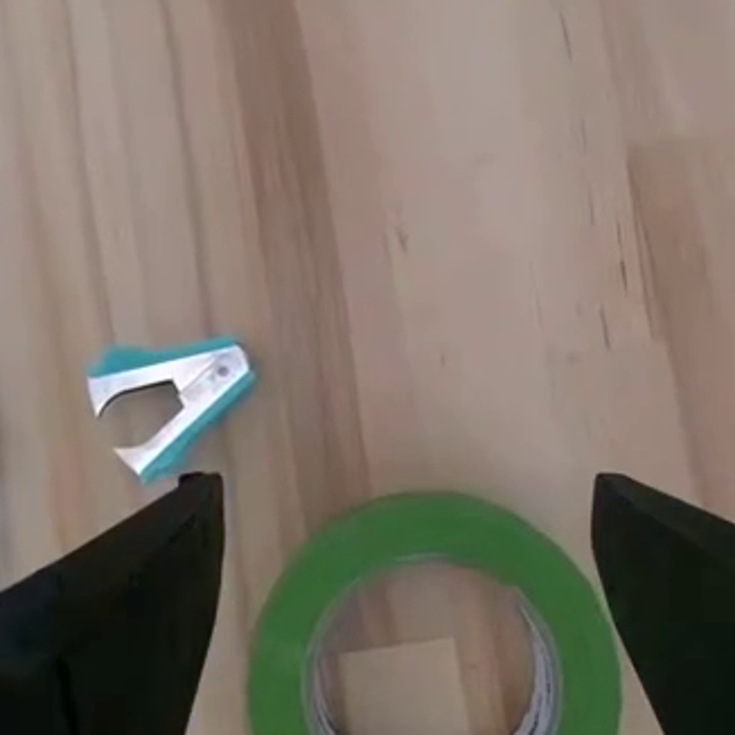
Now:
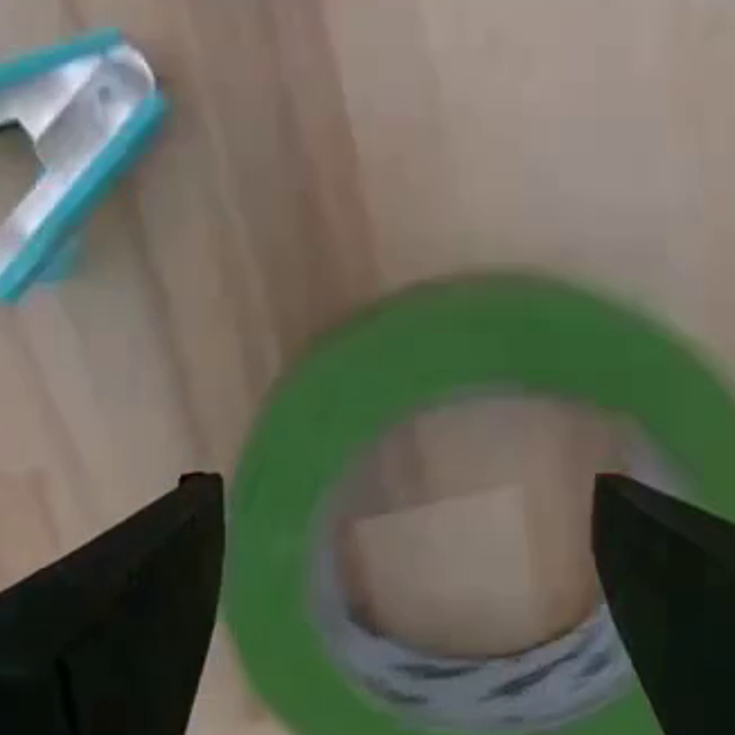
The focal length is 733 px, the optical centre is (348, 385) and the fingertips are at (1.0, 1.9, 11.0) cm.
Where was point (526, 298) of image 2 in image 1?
[454, 505]
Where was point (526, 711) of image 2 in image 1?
out of view
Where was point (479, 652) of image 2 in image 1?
out of view
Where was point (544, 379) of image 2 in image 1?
[468, 559]
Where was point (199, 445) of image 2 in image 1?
[242, 588]
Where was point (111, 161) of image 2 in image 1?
[222, 405]
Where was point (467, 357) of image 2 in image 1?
[418, 538]
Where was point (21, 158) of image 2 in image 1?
[167, 402]
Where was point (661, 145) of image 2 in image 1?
[543, 423]
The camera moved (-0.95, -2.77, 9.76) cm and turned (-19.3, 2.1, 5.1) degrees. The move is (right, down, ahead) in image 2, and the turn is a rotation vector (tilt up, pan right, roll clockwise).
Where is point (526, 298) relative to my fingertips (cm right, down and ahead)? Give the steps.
In image 1: (454, 505)
Lens distortion: small
With the camera's turn undone = (454, 505) rotated by (19.3, -2.1, -5.1) degrees = (426, 247)
Parallax in x = 426 - 526 = -100 px
Pixels from centre = 426 - 348 = 78 px
Depth = (focal length * move right - pixels from centre * move ahead) / parallax = (733 * (-0.95) - 78 * 9.76) / (-100) = (-696.35 - 761.28) / (-100) = -1457.63 / (-100) = 14.6 cm
Right of the camera = (x - centre x) * depth / focal length = (526 - 348) * 14.6 / 733 = 3.5 cm
Down from the camera = (y - centre y) * depth / focal length = (298 - 385) * 14.6 / 733 = -1.7 cm
Offset = (right, down, depth) - fingertips = (3.5, -1.7, 14.6) - (1.0, 1.9, 11.0) = (2.5, -3.6, 3.6) cm
Between the fingers? no
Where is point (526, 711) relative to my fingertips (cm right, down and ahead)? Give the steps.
In image 1: out of view, so can't triangulate
Depth ≈ 16.8 cm
Right of the camera = (x - centre x) * depth / focal length = (526 - 348) * 16.8 / 733 = 4.1 cm
Down from the camera = (y - centre y) * depth / focal length = (711 - 385) * 16.8 / 733 = 7.5 cm
Offset = (right, down, depth) - fingertips = (4.1, 7.5, 16.8) - (1.0, 1.9, 11.0) = (3.1, 5.6, 5.8) cm
Between the fingers? no
